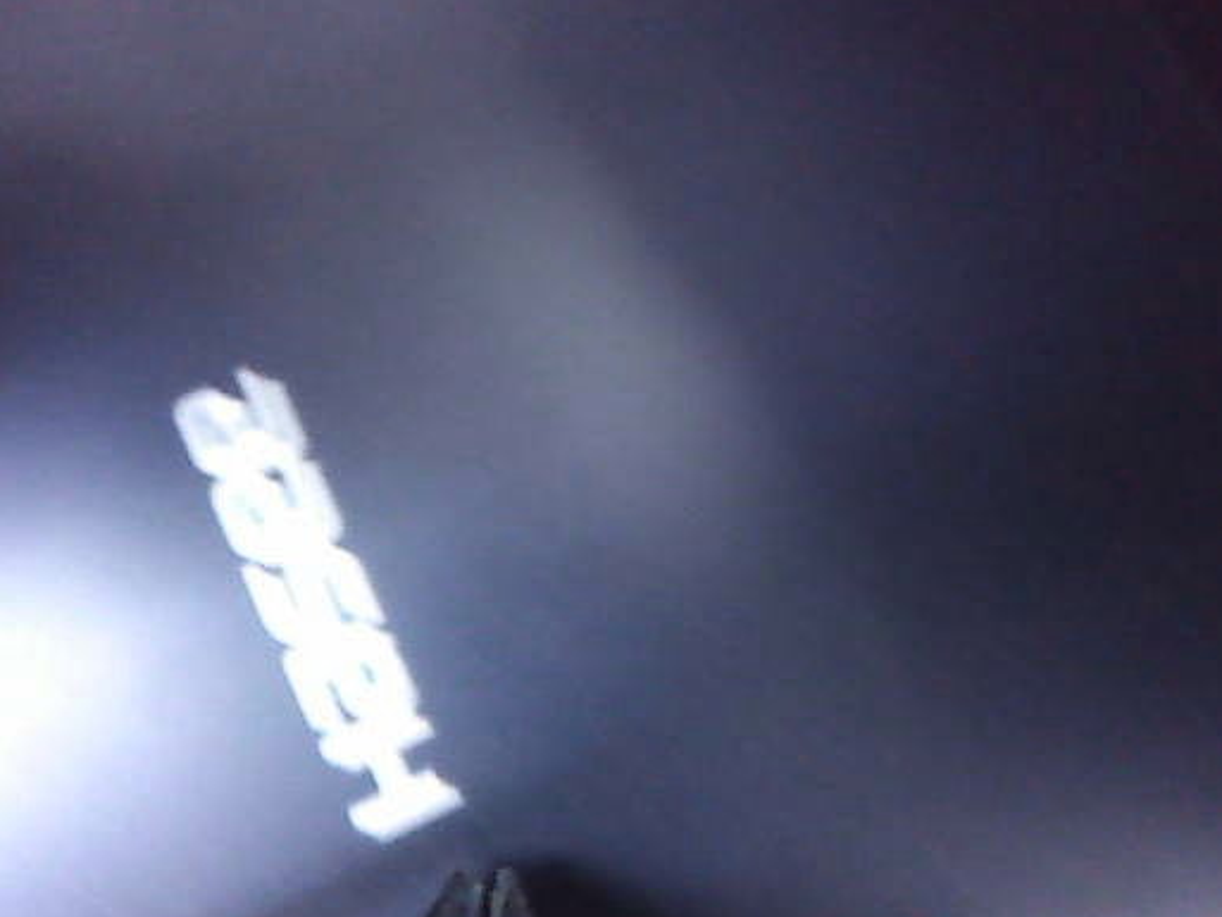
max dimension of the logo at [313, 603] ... 5 cm
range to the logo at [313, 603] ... 12 cm
